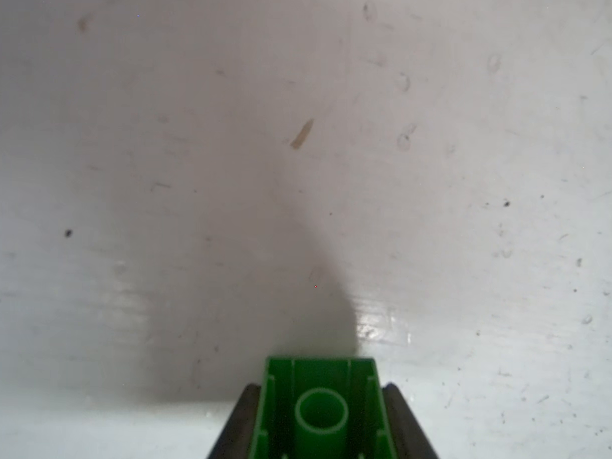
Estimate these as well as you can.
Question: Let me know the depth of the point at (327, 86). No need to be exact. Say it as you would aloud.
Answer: Eight centimetres

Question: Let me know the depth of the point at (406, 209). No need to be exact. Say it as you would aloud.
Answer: Ten centimetres

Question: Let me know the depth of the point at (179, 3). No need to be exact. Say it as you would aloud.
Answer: Seven centimetres

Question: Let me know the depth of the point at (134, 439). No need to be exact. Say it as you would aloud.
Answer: Ten centimetres

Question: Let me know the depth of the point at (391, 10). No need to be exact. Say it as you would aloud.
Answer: Eight centimetres

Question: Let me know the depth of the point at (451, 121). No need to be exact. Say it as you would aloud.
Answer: Nine centimetres

